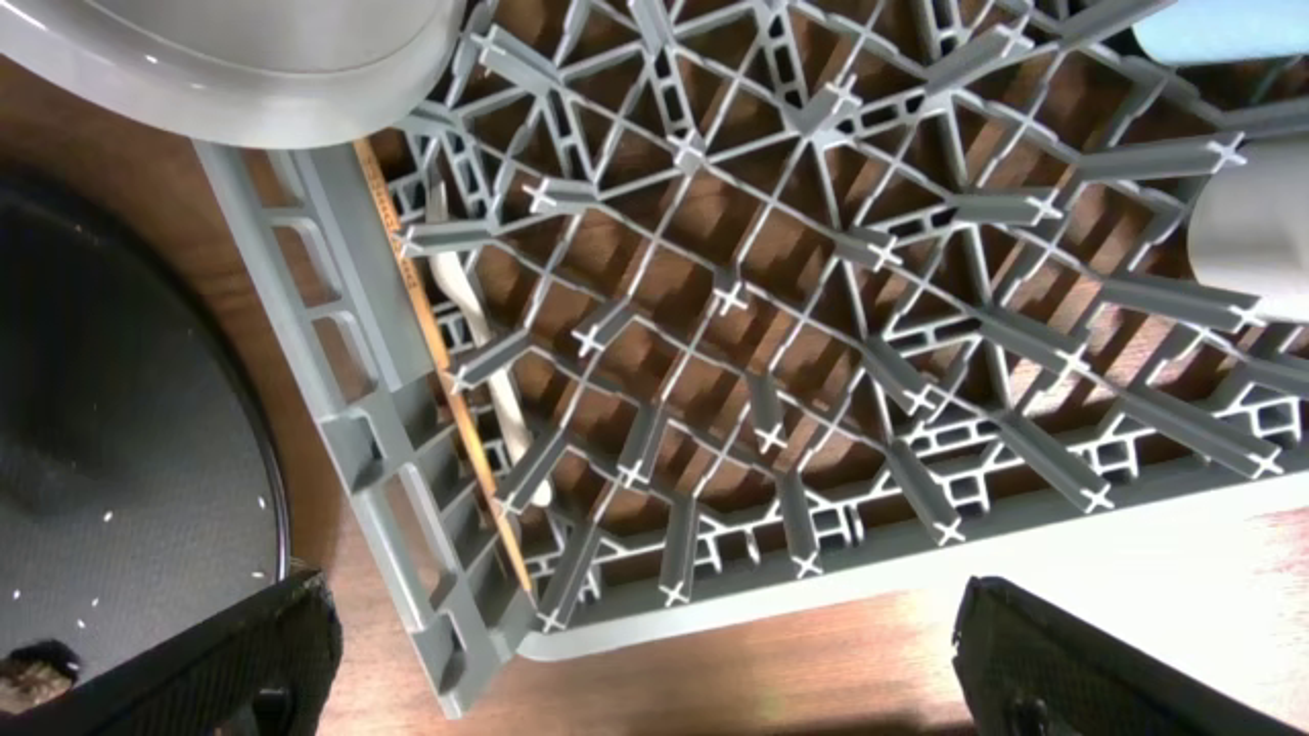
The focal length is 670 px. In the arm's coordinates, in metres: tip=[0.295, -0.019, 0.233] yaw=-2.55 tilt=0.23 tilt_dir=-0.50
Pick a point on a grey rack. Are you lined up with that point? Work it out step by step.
Grey rack: pixel (475, 622)
Where the gripper would land: (701, 338)
Error right in the image ≈ -0.099 m
Error up in the image ≈ -0.130 m
Image right, in the arm's axes = (cos(yaw), sin(yaw)) = (cos(-2.55), sin(-2.55)) = (-0.830, -0.558)
Image up, in the arm's axes = (-sin(yaw), cos(yaw)) = (0.558, -0.830)
Move = error right * image right + error up * image up = -0.099 * (-0.830, -0.558) + (-0.130) * (0.558, -0.830) = (0.010, 0.163) m
Target = tip + move = (0.295, -0.019) + (0.010, 0.163) = (0.305, 0.144) m
Distance to move = sqrt(0.010^2 + 0.163^2) = 0.163 m
Lined up (within 0.02 m)? 0.163 >= 0.02, so no
